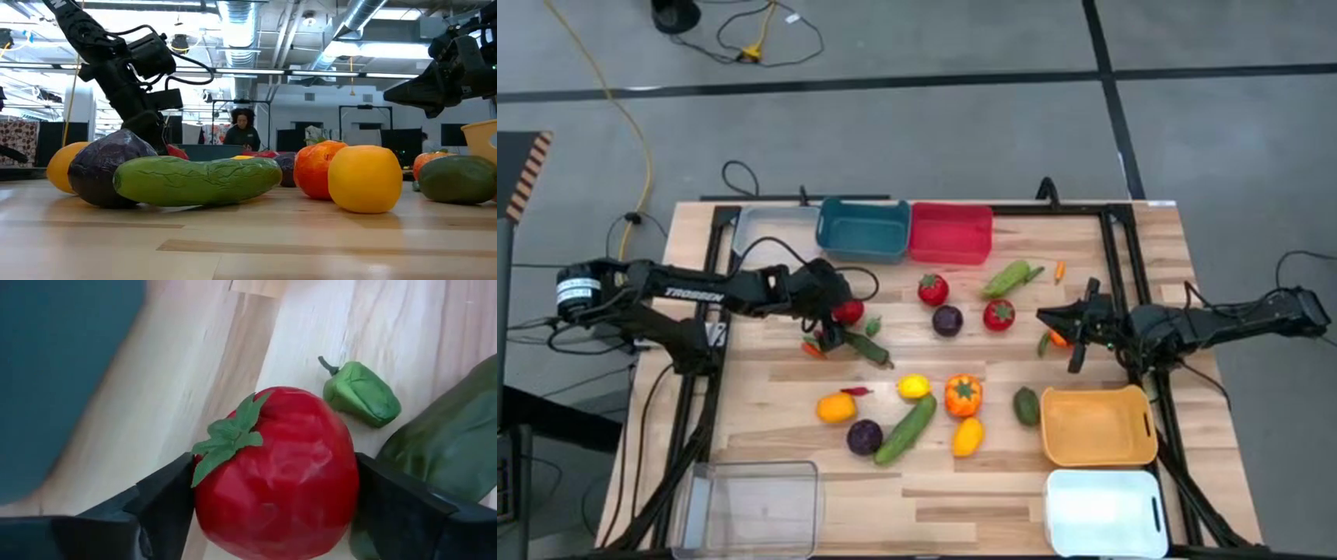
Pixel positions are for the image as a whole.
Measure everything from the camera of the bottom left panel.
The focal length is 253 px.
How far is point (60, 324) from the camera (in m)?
0.118
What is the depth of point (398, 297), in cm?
15.8
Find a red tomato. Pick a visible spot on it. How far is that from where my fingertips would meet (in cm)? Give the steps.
Where the fingertips would meet: at (274, 466), depth ≈ 11.0 cm
Red tomato: at (276, 473), depth ≈ 7.8 cm
Ahead = object depth − fingertip depth = 7.8 − 11.0 = -3.2 cm
Right of the fingertips ≈ -0.2 cm
Down from the fingertips ≈ -0.3 cm
Total distance = √(ahead² + right² + down²) = √((-3.2)² + (-0.2)² + (-0.3)²) = 3.2 cm
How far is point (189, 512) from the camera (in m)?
0.093
